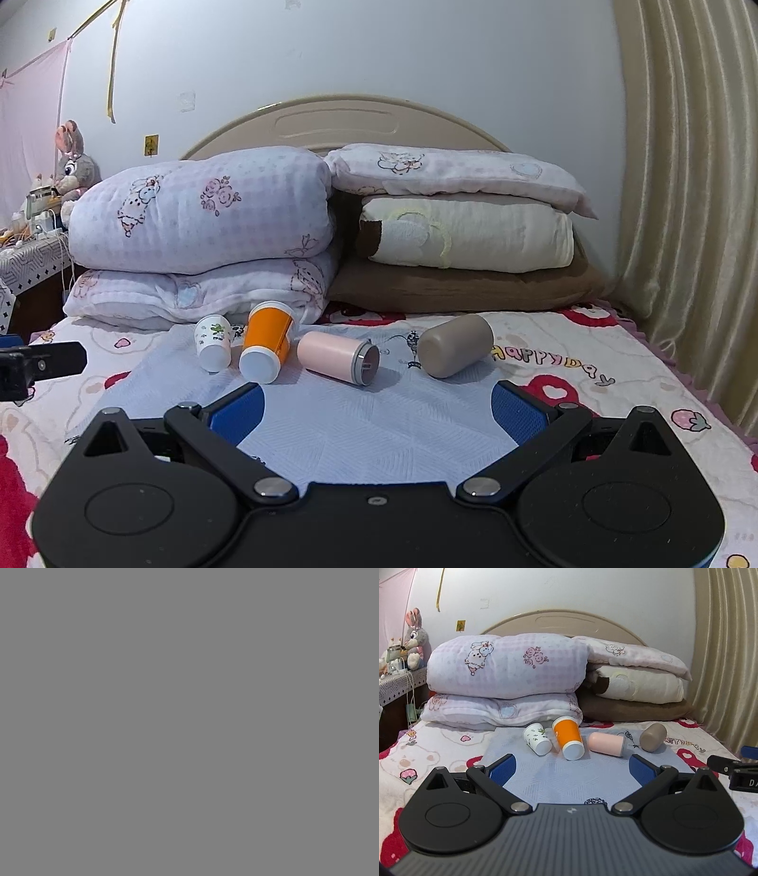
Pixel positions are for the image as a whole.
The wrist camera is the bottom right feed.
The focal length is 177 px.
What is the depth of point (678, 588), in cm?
99.0
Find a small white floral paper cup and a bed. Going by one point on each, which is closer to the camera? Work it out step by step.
Small white floral paper cup: at (537, 740), depth ~ 47.9 cm
Bed: at (438, 758), depth ~ 41.5 cm
Comparison: 41.5 < 47.9
Answer: bed
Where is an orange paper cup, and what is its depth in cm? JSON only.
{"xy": [568, 737], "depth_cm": 48.9}
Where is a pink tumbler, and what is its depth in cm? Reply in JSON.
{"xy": [606, 745], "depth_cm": 50.3}
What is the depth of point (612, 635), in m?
1.068
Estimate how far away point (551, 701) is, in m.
0.629
